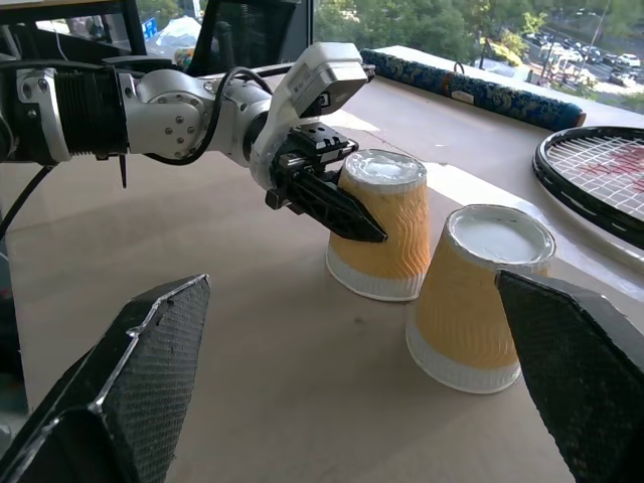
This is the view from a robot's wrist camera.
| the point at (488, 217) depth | 8.3 inches |
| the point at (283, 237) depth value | 12.6 inches |
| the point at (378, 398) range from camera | 8.3 inches |
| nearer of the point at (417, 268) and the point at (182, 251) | the point at (417, 268) |
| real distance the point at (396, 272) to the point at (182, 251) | 6.5 inches |
